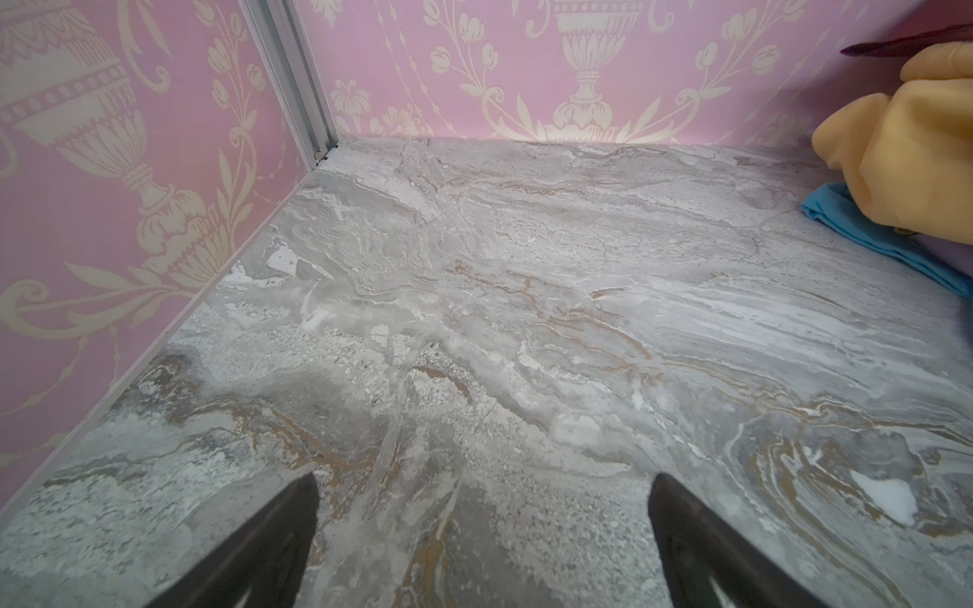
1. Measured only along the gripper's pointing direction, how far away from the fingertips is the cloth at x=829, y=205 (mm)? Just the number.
195
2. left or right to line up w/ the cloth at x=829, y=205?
right
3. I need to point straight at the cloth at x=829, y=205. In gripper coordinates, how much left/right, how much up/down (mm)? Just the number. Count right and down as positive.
[265, -31]
